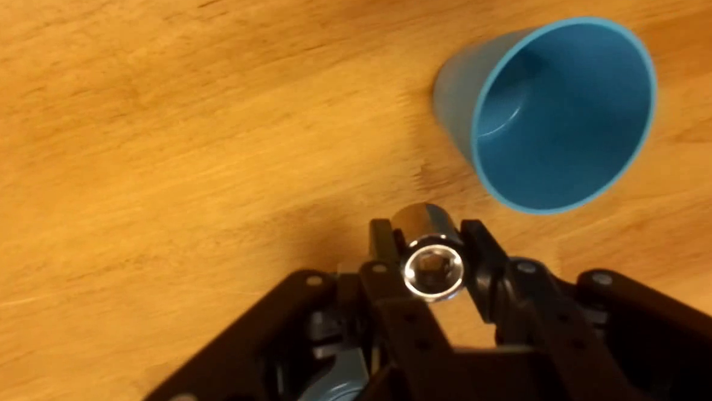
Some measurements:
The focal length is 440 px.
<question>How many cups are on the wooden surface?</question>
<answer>Just one</answer>
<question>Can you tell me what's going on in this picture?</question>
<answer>A black robotic gripper holds a shiny metallic cylindrical object above a wooden surface, with a plastic cup nearby.</answer>
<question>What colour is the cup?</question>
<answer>Blue</answer>
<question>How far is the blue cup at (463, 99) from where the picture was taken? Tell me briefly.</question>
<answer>The camera is 18.3 centimetres from the blue cup at (463, 99).</answer>
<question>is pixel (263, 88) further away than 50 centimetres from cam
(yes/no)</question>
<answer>No</answer>
